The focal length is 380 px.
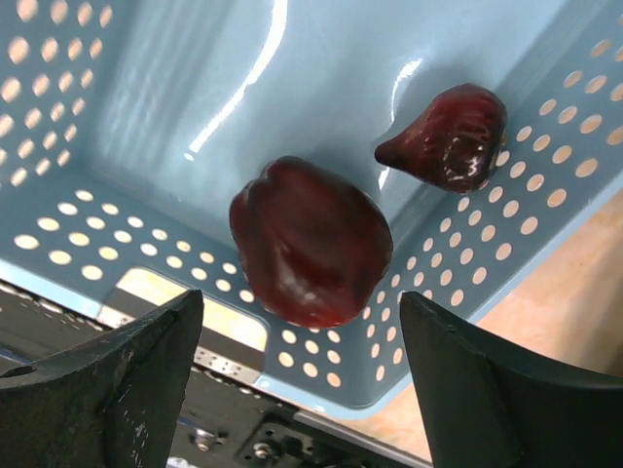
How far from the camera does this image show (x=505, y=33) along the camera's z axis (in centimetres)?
18.3

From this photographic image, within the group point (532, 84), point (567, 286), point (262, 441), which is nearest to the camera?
point (532, 84)

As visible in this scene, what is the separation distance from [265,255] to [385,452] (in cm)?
27.5

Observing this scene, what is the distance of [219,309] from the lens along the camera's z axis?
204mm

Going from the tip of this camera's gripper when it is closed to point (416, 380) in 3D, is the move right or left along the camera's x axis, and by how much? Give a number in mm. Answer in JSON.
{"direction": "right", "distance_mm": 39}

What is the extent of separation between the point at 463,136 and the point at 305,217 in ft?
0.258

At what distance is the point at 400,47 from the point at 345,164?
0.065 metres

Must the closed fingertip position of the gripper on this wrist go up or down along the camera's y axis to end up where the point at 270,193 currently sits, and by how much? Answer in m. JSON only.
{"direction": "up", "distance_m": 0.041}

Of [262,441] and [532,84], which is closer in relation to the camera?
[532,84]

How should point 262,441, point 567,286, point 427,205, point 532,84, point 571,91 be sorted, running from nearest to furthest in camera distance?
point 571,91 < point 532,84 < point 427,205 < point 567,286 < point 262,441

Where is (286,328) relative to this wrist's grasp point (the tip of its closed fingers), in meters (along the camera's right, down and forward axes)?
(-0.010, 0.031, 0.067)

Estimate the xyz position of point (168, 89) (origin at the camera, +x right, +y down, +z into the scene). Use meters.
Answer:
(-0.074, -0.077, 0.197)

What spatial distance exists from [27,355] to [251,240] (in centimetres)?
23.7

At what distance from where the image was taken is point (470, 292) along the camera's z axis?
6.77 inches

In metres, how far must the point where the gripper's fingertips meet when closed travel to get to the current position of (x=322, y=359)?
0.080

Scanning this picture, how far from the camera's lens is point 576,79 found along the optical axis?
17.1 cm

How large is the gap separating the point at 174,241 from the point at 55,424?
16.6cm

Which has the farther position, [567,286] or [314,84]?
[567,286]

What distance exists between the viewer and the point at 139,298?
17.8cm

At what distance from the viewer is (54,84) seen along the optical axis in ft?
0.515

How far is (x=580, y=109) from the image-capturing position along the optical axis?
0.161m

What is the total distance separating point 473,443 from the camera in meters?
0.085

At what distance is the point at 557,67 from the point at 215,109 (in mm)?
173

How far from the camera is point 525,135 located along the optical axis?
0.607ft

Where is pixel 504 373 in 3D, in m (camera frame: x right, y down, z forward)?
(0.037, 0.026, 0.072)

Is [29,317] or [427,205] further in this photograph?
[29,317]

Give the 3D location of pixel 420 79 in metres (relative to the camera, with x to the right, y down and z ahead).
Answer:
(0.055, -0.080, 0.193)
